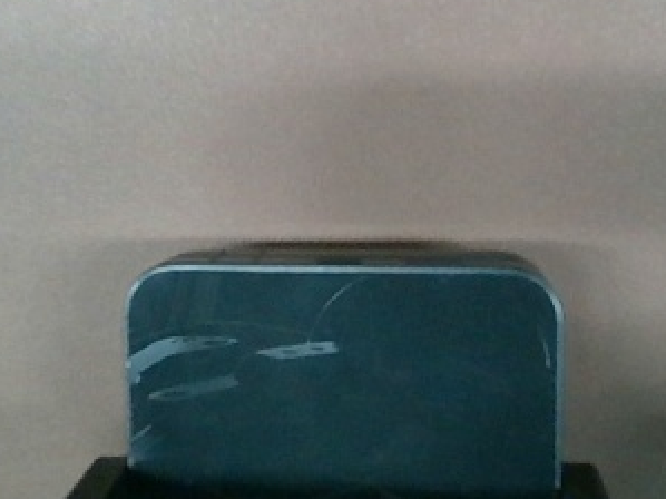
Say how far point column 121, row 63 is from the black phone at column 341, row 384. Answer in centimeters. About 7.5 cm
Please report the distance between the lens and point column 350, row 10. Answer in centimeters. About 16.2 cm
Depth comparison between point column 14, row 437 and the black phone at column 341, row 384: which is farther? Point column 14, row 437
At what distance from the camera does point column 121, row 63 appear, in centimeters? About 16.9 cm
How far off is point column 344, row 241 from whoever took this picture, in centimeters? About 17.4 cm
What's the depth of point column 480, row 214 in this frame, in centimeters? About 17.0 cm
Which is further off, point column 533, row 339 or point column 402, row 197? Point column 402, row 197
